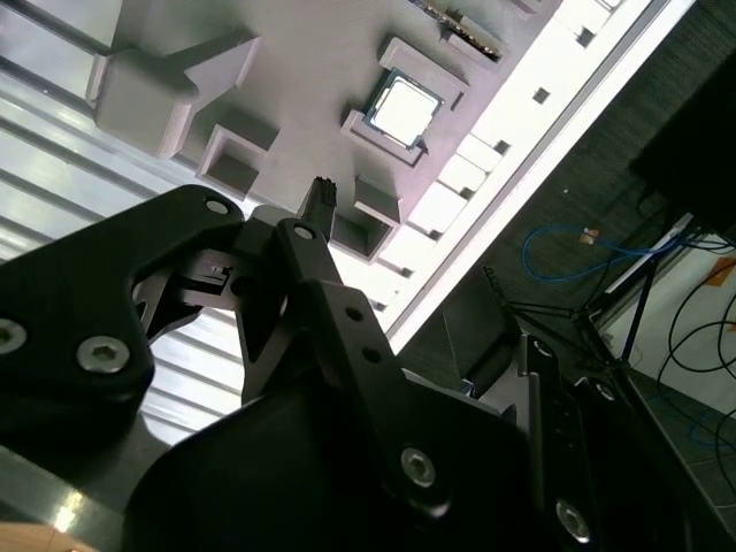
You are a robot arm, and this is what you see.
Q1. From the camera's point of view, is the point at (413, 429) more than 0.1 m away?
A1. Nope

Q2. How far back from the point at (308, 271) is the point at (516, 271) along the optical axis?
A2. Approx. 1.265 m

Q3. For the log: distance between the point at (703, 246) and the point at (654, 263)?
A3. Approx. 0.148 m

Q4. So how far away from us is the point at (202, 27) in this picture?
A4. Approx. 0.266 m

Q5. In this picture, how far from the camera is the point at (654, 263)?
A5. Approx. 1.094 m

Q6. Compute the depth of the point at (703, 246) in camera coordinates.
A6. Approx. 1.121 m

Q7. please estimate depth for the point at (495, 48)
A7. Approx. 0.249 m

